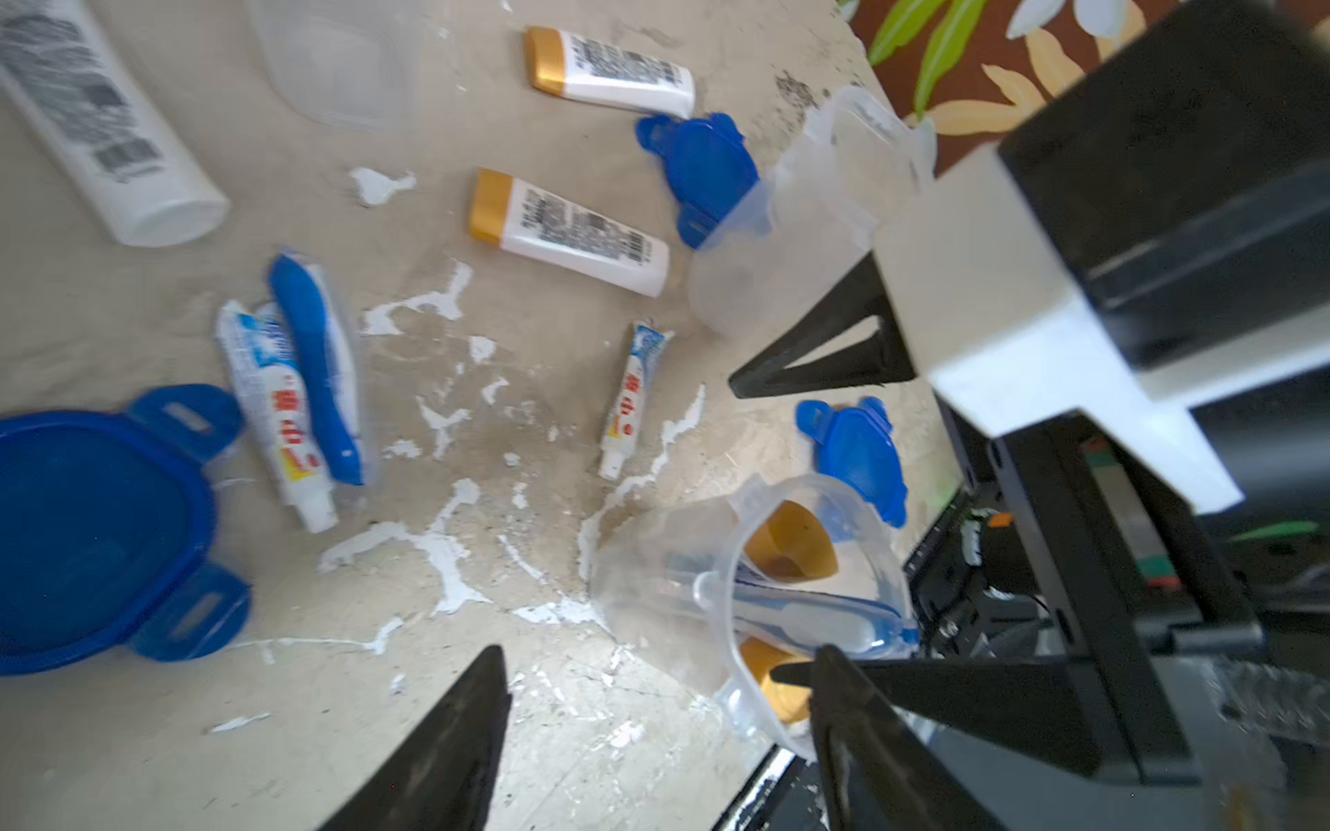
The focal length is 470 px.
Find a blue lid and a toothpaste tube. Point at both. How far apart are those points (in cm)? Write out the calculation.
Blue lid: at (699, 145), depth: about 36.1 cm
Toothpaste tube: at (251, 336), depth: about 20.1 cm
Difference in the image plane: about 26.2 cm
Depth difference = 36.1 - 20.1 = 16.0 cm
Straight-line distance = sqrt(difference in the image plane^2 + depth difference^2) = sqrt(26.2^2 + 16.0^2) = 30.7 cm
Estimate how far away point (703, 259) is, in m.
0.316
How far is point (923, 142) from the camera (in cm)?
58.1
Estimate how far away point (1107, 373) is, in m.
0.062
